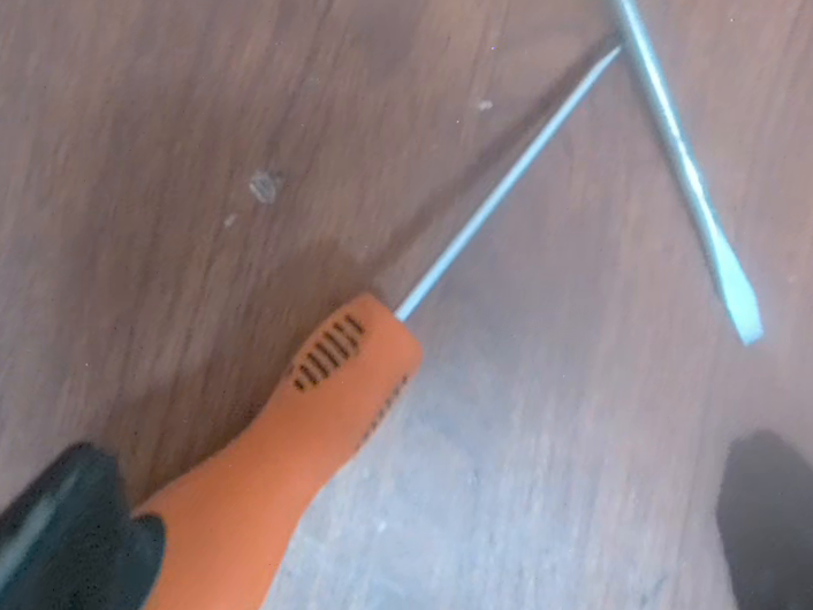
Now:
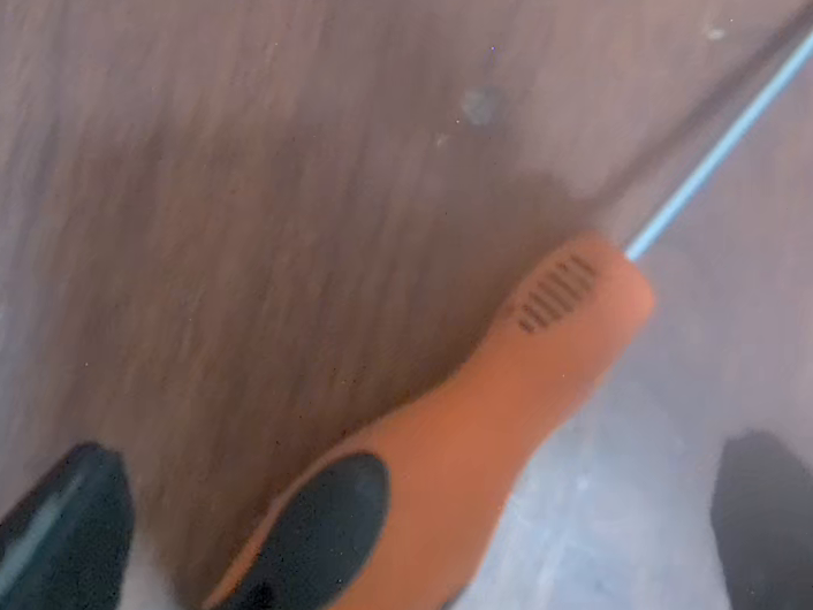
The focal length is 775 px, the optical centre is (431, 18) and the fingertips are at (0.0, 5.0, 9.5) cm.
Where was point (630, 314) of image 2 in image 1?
[396, 366]
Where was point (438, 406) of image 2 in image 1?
[220, 466]
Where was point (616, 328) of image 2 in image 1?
[384, 380]
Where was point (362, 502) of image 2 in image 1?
[139, 561]
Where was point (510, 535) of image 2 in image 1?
[313, 580]
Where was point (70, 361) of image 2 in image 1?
out of view
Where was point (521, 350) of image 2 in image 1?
[295, 407]
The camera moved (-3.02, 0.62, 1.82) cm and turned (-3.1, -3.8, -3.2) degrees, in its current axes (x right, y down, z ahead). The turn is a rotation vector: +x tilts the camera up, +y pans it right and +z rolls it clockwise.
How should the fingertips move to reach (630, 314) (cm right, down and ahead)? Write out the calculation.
In image 1: (396, 366)
Lens distortion: small
Without the rotation = (396, 366) rotated by (3.1, 3.8, 3.2) degrees = (430, 315)
Shift in x = 430 - 630 = -200 px
Pixels from centre = 430 - 431 = -1 px
Depth = (focal length * move right - pixels from centre * move ahead) / shift = (775 * (-3.02) - (-1) * 1.82) / (-200) = (-2340.5 - (-1.82)) / (-200) = -2338.68 / (-200) = 11.7 cm
Right of the camera ~ 3.0 cm
Down from the camera ~ 4.2 cm
Offset = (right, down, depth) - fingertips = (3.0, 4.2, 11.7) - (0.0, 5.0, 9.5) = (3.0, -0.8, 2.2) cm
Between the fingers? no
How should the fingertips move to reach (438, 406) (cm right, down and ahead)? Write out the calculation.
In image 1: (220, 466)
Lens distortion: small
Without the rotation = (220, 466) rotated by (3.1, 3.8, 3.2) degrees = (257, 395)
Shift in x = 257 - 438 = -181 px
Pixels from centre = 257 - 431 = -174 px
Depth = (focal length * move right - pixels from centre * move ahead) / shift = (775 * (-3.02) - (-174) * 1.82) / (-181) = (-2340.5 - (-316.68)) / (-181) = -2023.82 / (-181) = 11.2 cm
Right of the camera ~ 0.1 cm
Down from the camera ~ 5.2 cm
Offset = (right, down, depth) - fingertips = (0.1, 5.2, 11.2) - (0.0, 5.0, 9.5) = (0.1, 0.2, 1.7) cm
Between the fingers? maybe
